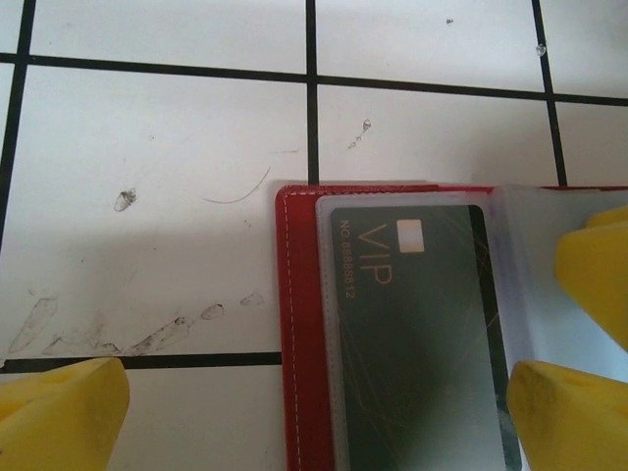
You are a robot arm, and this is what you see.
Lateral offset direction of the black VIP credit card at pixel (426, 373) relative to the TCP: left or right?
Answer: Right.
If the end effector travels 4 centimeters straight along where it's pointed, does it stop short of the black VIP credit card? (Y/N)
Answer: N.
